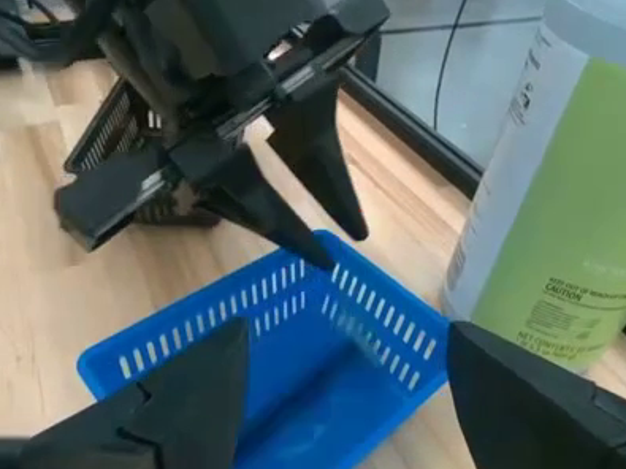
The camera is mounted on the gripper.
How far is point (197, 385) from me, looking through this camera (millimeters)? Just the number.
72
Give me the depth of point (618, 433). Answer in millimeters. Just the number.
61
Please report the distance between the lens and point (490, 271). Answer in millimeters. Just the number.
283
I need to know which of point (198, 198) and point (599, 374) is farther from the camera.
point (599, 374)
